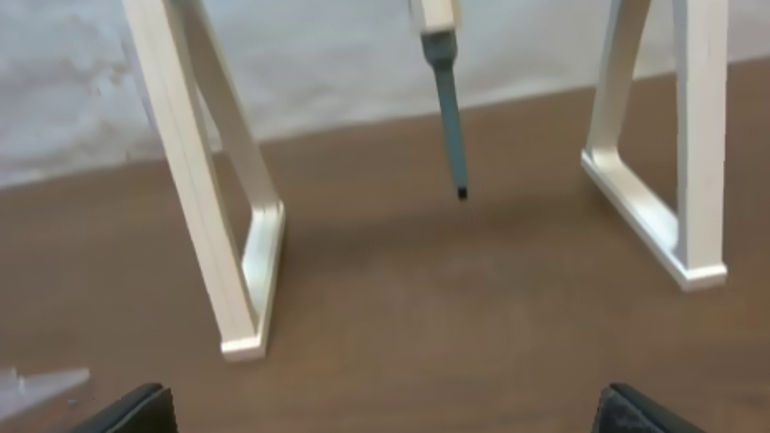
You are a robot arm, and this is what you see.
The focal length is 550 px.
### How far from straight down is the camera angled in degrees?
57 degrees.

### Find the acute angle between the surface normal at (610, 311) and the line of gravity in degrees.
0 degrees.

